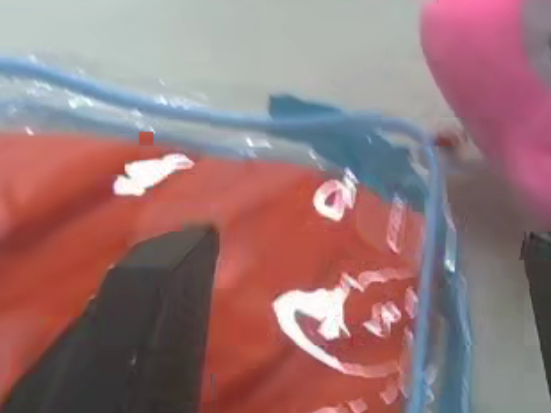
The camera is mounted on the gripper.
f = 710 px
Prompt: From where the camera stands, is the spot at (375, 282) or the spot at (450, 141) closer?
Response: The spot at (375, 282)

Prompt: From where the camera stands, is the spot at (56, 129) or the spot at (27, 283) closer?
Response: The spot at (27, 283)

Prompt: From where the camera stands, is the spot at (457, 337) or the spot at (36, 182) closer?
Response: The spot at (457, 337)

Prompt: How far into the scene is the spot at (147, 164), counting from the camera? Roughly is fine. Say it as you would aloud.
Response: Twenty-four centimetres

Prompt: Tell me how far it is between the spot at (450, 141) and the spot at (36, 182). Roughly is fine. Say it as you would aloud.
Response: Fourteen centimetres

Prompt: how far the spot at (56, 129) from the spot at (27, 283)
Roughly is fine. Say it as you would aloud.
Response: Eight centimetres

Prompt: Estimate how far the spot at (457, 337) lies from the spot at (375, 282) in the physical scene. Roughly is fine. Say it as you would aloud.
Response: Three centimetres

